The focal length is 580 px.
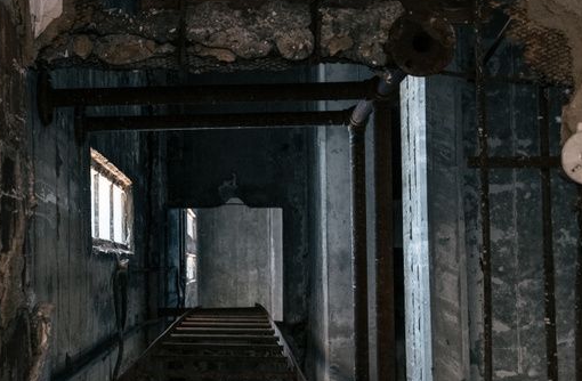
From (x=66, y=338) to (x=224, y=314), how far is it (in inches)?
149

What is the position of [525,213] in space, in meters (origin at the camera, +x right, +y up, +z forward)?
(1.68, -0.18, 4.36)

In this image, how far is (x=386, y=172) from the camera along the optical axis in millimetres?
3396

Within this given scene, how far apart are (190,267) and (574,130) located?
13.0 m

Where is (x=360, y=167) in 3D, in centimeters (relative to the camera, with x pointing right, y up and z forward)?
(45, 15, 388)

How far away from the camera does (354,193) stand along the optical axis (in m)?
3.90

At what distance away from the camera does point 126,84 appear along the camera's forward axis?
5701 millimetres

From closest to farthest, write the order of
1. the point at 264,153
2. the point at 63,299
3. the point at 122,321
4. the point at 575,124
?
the point at 575,124 → the point at 63,299 → the point at 122,321 → the point at 264,153

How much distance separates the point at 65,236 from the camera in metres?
3.28

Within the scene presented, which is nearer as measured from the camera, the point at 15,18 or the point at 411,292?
the point at 15,18

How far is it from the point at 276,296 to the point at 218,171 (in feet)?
23.3

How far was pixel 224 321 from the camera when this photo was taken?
5.86 meters

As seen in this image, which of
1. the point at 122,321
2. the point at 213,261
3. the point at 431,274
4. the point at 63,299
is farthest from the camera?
the point at 213,261

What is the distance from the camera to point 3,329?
1961 millimetres

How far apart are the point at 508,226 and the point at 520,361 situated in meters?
0.97

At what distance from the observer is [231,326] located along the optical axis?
5.36 meters

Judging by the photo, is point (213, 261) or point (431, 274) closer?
point (431, 274)

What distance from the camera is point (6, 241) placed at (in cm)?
203

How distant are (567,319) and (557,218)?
0.73 meters

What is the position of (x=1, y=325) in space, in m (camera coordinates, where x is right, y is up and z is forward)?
(-1.01, -0.47, 1.94)

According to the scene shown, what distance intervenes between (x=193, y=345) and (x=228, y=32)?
7.88 ft

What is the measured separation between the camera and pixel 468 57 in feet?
14.6

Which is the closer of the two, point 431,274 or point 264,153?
point 431,274
